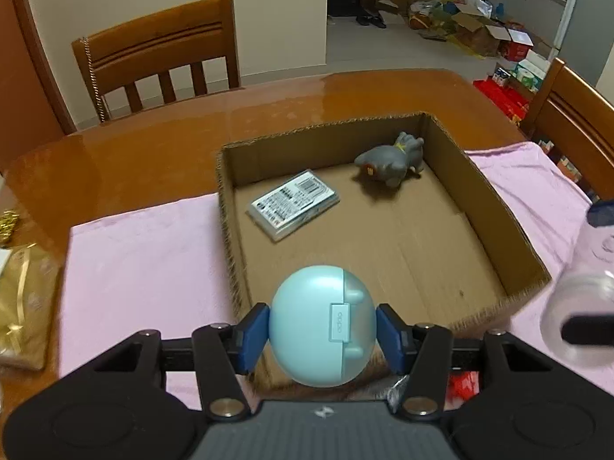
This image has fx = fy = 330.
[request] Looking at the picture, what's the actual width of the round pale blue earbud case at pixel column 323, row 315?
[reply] The estimated width of the round pale blue earbud case at pixel column 323, row 315 is 1.8 in.
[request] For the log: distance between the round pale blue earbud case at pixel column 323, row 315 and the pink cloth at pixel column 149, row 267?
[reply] The distance of the round pale blue earbud case at pixel column 323, row 315 from the pink cloth at pixel column 149, row 267 is about 10.1 in.
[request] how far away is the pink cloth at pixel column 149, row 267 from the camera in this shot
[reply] From the viewpoint of this photo, the pink cloth at pixel column 149, row 267 is 12.3 in away.
